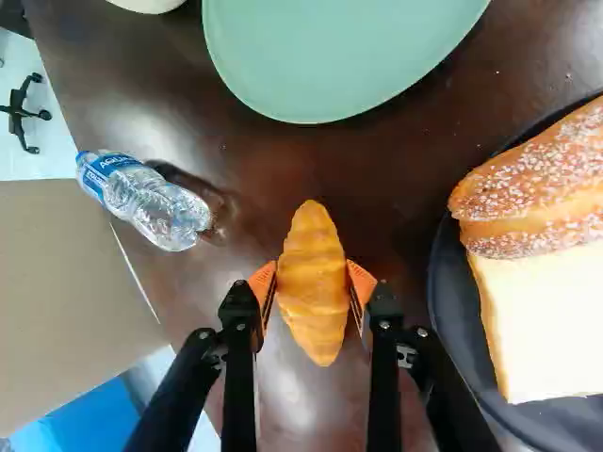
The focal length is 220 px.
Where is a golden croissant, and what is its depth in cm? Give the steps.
Position in the image: (313, 296)
Opposite edges: (302, 204), (321, 366)
Span in the image = √((321 - 302)² + (366 - 204)²) = 163 px
Actual span ≈ 13.4 cm
Depth = focal length · actual span / span in the image = 220 · 13.4 / 163 = 18.1 cm
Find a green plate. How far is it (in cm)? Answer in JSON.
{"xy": [306, 61], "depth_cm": 19.1}
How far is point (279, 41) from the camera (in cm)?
19.7
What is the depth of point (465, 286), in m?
0.162
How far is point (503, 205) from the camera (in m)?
0.108
